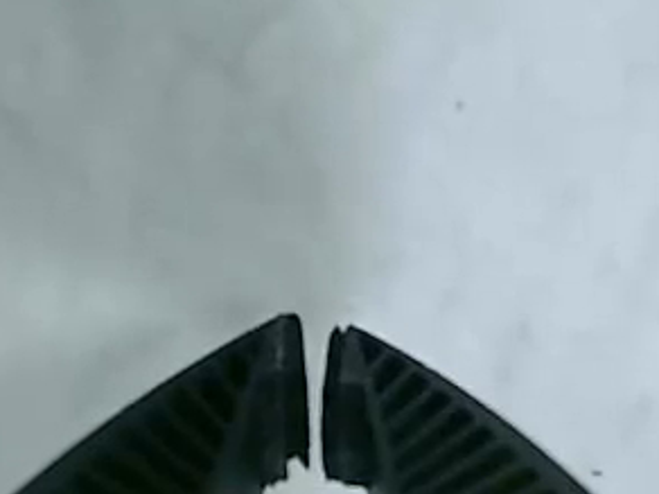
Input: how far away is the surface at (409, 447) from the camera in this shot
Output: 10.5 centimetres
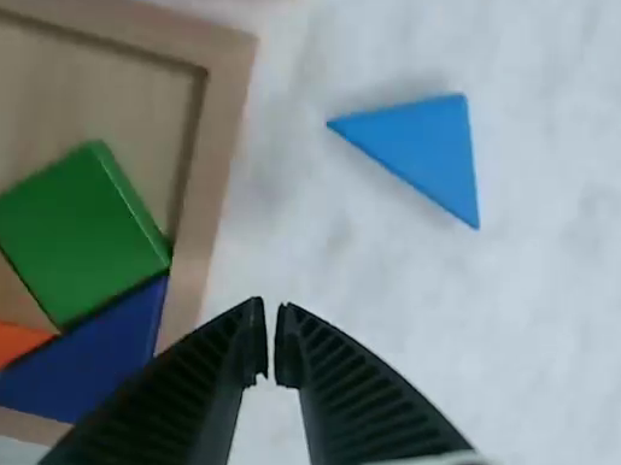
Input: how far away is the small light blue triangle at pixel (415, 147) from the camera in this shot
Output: 13.4 centimetres
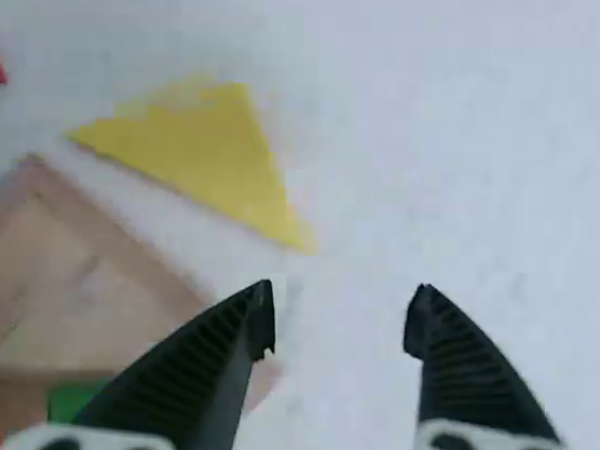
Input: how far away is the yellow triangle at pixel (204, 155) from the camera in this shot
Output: 17.8 centimetres
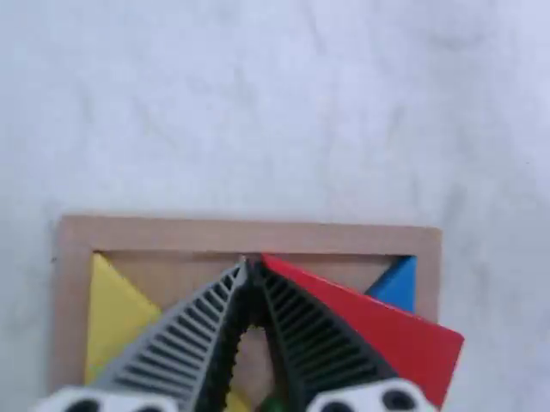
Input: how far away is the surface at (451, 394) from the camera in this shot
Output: 14.3 centimetres
